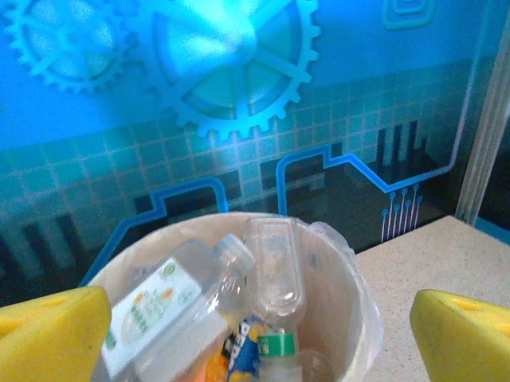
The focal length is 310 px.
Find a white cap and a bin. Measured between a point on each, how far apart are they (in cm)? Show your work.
White cap: pixel (236, 255), depth: about 27.9 cm
Bin: pixel (340, 326), depth: about 31.3 cm
Offset in the image plane: about 13.1 cm
Depth offset = 31.3 - 27.9 = 3.4 cm
Distance = sqrt(offset in the image plane^2 + depth offset^2) = sqrt(13.1^2 + 3.4^2) = 13.5 cm
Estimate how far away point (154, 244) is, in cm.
37.0
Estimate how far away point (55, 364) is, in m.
0.071
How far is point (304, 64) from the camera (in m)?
0.498
